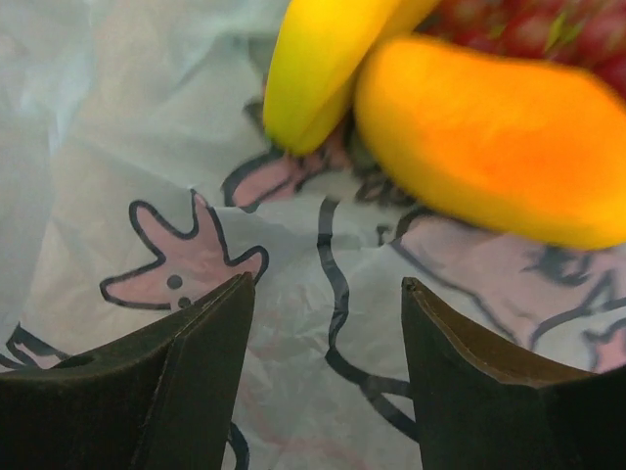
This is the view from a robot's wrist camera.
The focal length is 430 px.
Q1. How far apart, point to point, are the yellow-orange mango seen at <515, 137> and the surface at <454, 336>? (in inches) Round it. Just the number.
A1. 3

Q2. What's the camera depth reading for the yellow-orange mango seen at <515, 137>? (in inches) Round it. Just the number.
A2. 5

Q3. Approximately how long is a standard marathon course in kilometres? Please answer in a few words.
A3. About 42 kilometres

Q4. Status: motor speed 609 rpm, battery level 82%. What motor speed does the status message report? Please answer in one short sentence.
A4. The reported motor speed is 609 rpm.

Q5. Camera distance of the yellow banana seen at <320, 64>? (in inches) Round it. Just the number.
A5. 6

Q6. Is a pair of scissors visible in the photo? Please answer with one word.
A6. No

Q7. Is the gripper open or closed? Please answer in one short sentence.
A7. The gripper is open.

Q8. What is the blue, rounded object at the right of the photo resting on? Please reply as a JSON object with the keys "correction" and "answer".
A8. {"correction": "The rounded object at the right is orange, not blue.", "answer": "a pale, patterned sheet"}

